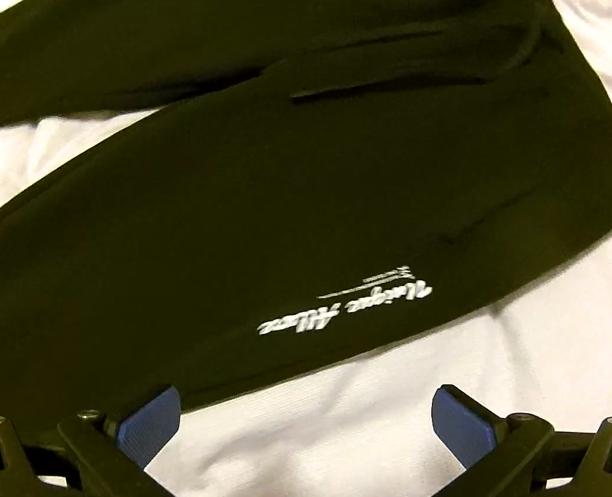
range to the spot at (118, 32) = 362 millimetres
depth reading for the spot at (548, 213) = 288 millimetres
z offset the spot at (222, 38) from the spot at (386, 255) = 63 millimetres
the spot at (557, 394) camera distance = 262 millimetres
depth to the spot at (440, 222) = 290 millimetres
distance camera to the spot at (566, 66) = 324 millimetres
